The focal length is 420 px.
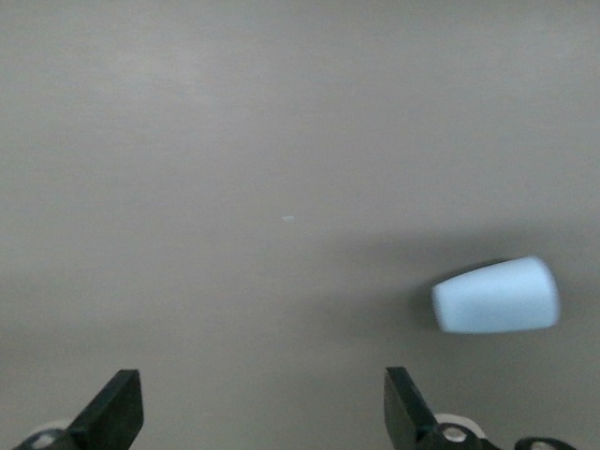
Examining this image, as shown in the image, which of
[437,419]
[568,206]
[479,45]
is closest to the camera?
[437,419]

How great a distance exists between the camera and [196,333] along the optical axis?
1.672 ft

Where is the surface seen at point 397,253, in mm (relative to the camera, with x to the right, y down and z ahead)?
(114, 34, 488)

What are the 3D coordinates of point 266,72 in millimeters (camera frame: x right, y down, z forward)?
(-36, -165, 454)

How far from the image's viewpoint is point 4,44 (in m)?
0.452

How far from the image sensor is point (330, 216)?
48.1 centimetres

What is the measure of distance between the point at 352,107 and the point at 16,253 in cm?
43.6

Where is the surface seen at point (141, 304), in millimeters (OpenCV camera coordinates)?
(-196, 98, 504)

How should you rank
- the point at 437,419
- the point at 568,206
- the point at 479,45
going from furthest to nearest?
the point at 568,206
the point at 479,45
the point at 437,419

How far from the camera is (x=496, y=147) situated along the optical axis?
46.4 centimetres

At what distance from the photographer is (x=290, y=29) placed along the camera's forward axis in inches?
17.56

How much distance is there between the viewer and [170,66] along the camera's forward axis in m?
0.454

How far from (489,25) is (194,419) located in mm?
579

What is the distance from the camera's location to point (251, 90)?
0.458 metres

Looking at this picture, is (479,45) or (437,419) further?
(479,45)

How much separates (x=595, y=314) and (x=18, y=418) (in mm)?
746

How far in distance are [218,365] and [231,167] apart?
248 millimetres

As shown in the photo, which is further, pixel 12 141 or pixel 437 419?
pixel 12 141

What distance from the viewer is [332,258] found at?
490mm

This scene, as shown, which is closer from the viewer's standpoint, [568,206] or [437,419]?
[437,419]

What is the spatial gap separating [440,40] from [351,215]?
8.17 inches

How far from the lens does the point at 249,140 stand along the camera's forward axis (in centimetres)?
46.7

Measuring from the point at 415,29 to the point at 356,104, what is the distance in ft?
0.318
